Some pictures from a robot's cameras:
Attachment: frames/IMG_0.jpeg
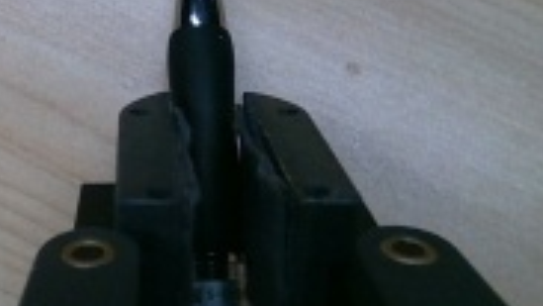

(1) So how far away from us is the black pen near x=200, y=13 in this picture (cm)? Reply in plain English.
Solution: From the viewpoint of this photo, the black pen near x=200, y=13 is 9.5 centimeters away.
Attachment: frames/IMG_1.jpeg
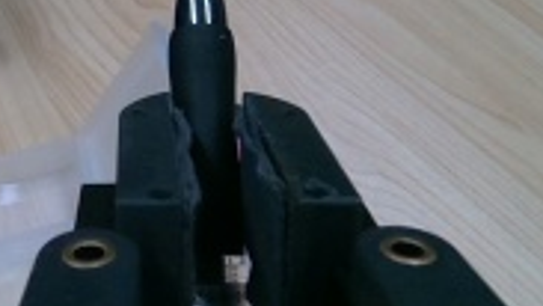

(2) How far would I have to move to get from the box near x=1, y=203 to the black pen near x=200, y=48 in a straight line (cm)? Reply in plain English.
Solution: The black pen near x=200, y=48 lies at a distance from the box near x=1, y=203 of about 21.4 centimeters.
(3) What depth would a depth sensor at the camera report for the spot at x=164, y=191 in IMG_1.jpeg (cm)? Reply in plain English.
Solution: Measured from the camera, the spot at x=164, y=191 in IMG_1.jpeg is 7.6 centimeters away.
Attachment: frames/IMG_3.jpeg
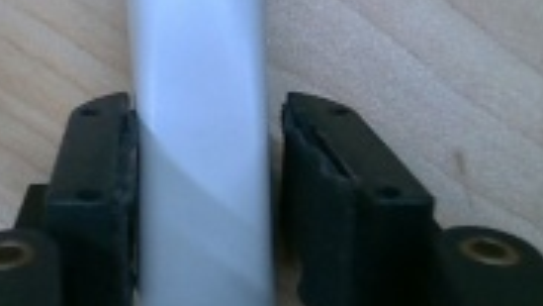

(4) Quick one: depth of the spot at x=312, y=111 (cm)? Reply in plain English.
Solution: The spot at x=312, y=111 appears at a camera distance of 9.0 centimeters.
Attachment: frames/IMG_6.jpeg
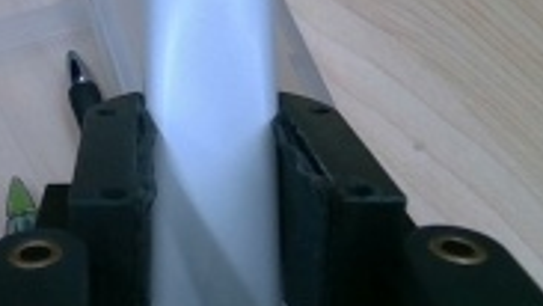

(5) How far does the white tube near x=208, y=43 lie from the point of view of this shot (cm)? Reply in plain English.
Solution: The white tube near x=208, y=43 is at a depth of 9.4 centimeters.
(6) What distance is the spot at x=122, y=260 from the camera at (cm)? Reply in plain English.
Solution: The spot at x=122, y=260 appears at a camera distance of 7.5 centimeters.
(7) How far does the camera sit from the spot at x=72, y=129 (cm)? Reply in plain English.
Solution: The depth of the spot at x=72, y=129 is 23.0 centimeters.
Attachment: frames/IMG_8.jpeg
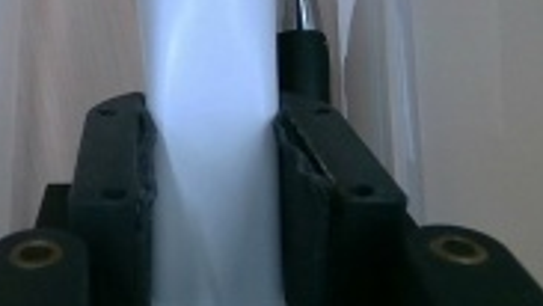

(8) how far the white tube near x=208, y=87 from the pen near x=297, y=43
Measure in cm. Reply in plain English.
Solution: The Euclidean distance from the white tube near x=208, y=87 to the pen near x=297, y=43 measures 2.7 centimeters.
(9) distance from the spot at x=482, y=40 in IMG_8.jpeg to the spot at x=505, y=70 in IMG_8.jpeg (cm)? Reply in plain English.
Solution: The segment joining the spot at x=482, y=40 in IMG_8.jpeg and the spot at x=505, y=70 in IMG_8.jpeg has a length of 0.8 centimeters.
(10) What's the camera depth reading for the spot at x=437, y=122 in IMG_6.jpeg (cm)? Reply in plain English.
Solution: From the lens, the spot at x=437, y=122 in IMG_6.jpeg is about 25.3 centimeters away.
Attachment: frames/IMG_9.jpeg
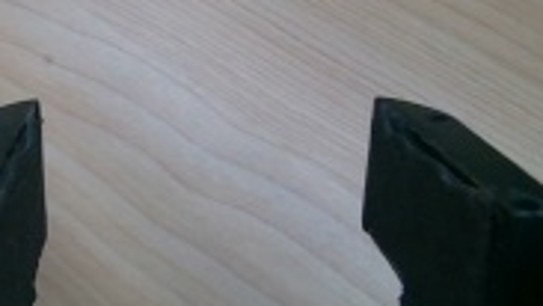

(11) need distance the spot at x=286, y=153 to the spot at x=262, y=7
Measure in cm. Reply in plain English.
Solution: The actual distance between the spot at x=286, y=153 and the spot at x=262, y=7 is close to 6.1 centimeters.
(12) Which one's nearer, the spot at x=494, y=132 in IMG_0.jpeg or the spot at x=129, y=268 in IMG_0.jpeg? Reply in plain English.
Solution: Of the spot at x=494, y=132 in IMG_0.jpeg and the spot at x=129, y=268 in IMG_0.jpeg, the one in front from the camera's view is the spot at x=129, y=268 in IMG_0.jpeg.
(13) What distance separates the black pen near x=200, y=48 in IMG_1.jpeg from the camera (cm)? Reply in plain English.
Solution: The black pen near x=200, y=48 in IMG_1.jpeg sits 9.9 centimeters from the camera.
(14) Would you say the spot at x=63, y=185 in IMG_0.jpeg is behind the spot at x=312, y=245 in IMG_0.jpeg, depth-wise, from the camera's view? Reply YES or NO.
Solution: YES.
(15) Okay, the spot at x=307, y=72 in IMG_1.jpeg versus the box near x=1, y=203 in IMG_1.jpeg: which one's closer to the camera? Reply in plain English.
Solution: Between the box near x=1, y=203 in IMG_1.jpeg and the spot at x=307, y=72 in IMG_1.jpeg, the nearer to the camera turns out to be the box near x=1, y=203 in IMG_1.jpeg.
